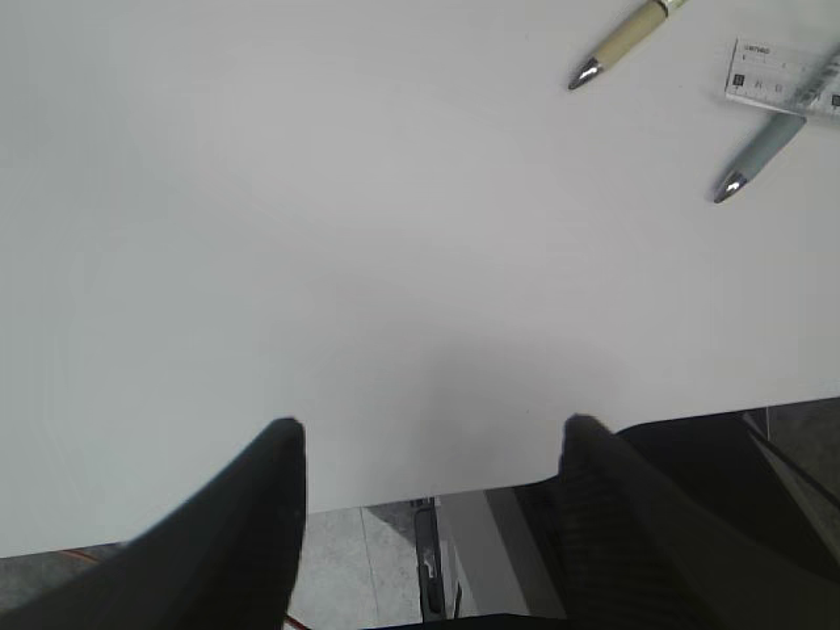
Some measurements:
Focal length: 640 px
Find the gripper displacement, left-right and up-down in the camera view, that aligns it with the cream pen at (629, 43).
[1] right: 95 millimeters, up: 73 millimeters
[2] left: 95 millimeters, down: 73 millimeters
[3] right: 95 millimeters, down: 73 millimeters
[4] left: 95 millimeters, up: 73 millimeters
1
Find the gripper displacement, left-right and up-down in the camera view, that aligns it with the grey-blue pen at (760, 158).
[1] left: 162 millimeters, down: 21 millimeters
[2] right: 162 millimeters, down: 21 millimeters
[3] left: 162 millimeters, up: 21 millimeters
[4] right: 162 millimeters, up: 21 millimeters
4
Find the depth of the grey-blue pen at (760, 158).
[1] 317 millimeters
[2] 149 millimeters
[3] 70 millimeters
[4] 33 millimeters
1
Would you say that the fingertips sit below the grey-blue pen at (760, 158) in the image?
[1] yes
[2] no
1
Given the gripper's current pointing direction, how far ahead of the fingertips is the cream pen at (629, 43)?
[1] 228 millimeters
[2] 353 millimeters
1
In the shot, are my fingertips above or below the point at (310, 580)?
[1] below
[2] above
2
